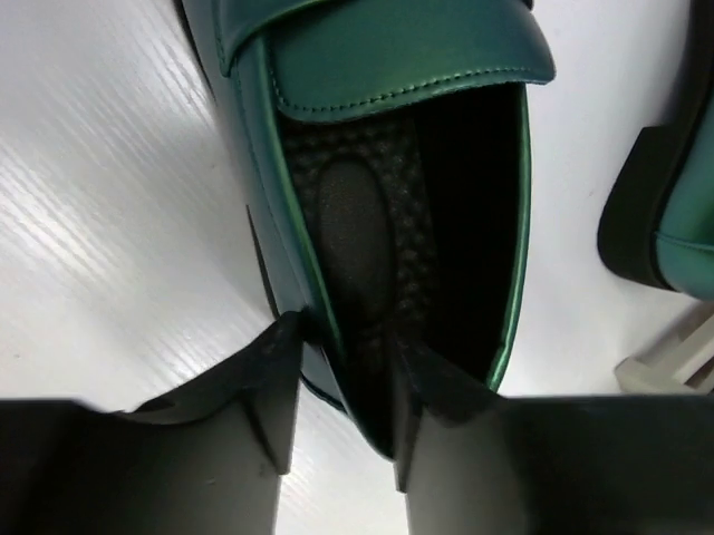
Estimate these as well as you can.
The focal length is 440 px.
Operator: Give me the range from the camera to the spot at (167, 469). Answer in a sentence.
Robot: The camera is 53 mm from the spot at (167, 469).
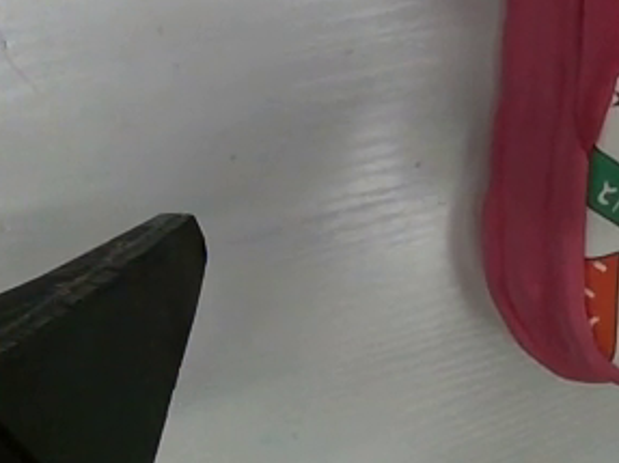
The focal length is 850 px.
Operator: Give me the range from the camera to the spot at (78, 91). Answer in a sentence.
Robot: The camera is 199 mm from the spot at (78, 91).
